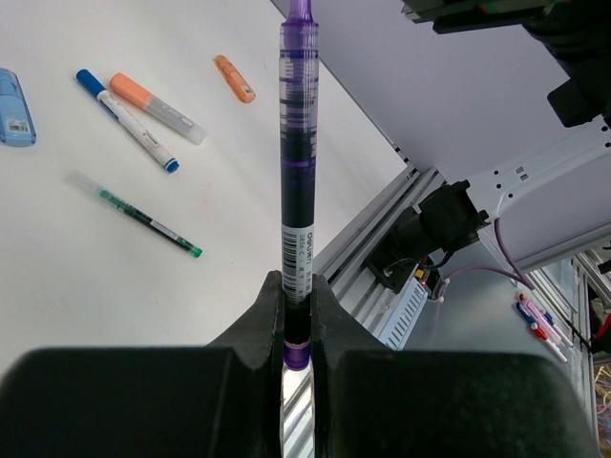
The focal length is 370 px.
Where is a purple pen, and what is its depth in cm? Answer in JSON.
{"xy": [300, 29], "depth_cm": 8.2}
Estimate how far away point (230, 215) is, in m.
0.44
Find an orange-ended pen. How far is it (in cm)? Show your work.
Pixel: (242, 90)
Endpoints: (216, 56), (252, 101)
Size in the image = sqrt((252 - 216)**2 + (101 - 56)**2) = 58 px
Physical size ~ 8.8 cm
Distance from the camera = focal length * physical size / size in the image = 370 * 8.8 / 58 = 56.1 cm
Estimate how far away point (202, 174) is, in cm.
44.4
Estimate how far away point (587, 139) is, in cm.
41.9
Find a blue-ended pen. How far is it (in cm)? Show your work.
Pixel: (86, 78)
Endpoints: (78, 71), (175, 169)
Size in the image = sqrt((175 - 78)**2 + (169 - 71)**2) = 138 px
Physical size ~ 14.4 cm
Distance from the camera = focal length * physical size / size in the image = 370 * 14.4 / 138 = 38.6 cm
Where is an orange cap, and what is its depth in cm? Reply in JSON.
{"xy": [121, 85], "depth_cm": 41.8}
